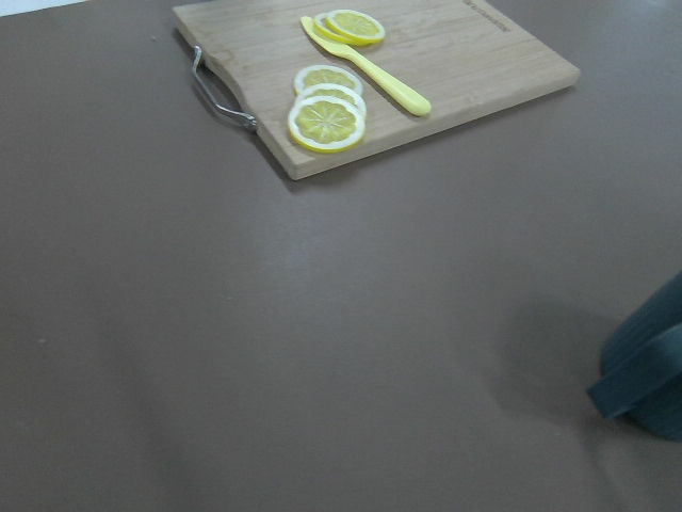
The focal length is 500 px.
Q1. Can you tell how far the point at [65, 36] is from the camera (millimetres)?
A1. I'd say 444 millimetres.

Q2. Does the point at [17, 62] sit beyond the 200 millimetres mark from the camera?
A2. Yes

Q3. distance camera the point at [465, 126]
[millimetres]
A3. 439 millimetres, roughly.

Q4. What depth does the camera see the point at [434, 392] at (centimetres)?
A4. Estimated at 28.4 centimetres.

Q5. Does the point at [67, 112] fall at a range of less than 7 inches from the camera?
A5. No

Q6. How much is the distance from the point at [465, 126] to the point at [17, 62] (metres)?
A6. Around 0.385 metres, point to point.

